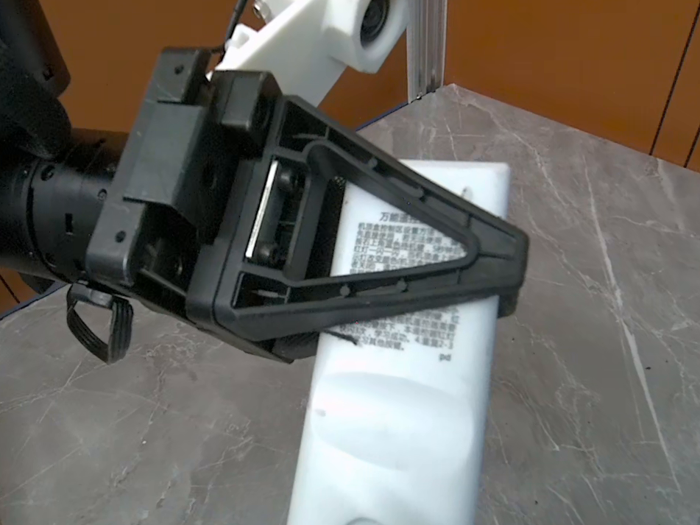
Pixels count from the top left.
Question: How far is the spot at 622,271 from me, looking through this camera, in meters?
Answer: Looks like 0.466 meters.

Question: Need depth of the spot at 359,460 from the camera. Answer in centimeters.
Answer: That's 13.1 centimeters.

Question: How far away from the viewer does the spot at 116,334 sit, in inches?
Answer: Its depth is about 6.8 inches.

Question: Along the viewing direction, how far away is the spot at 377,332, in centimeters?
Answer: I'd say 14.0 centimeters.

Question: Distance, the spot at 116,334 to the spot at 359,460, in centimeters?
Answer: Roughly 9.9 centimeters in a straight line.

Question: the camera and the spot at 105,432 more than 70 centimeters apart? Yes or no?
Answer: No

